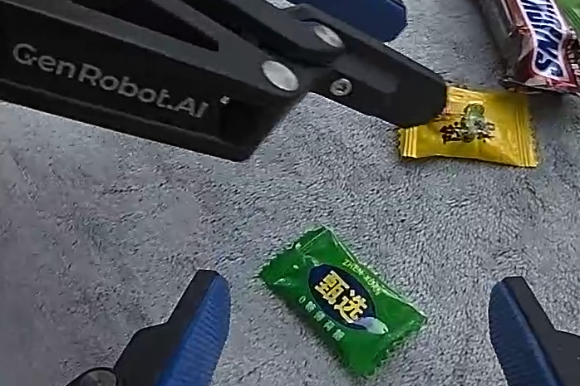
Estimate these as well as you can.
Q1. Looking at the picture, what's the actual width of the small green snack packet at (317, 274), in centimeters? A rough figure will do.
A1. 2

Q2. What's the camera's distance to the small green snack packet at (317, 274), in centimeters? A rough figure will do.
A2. 14

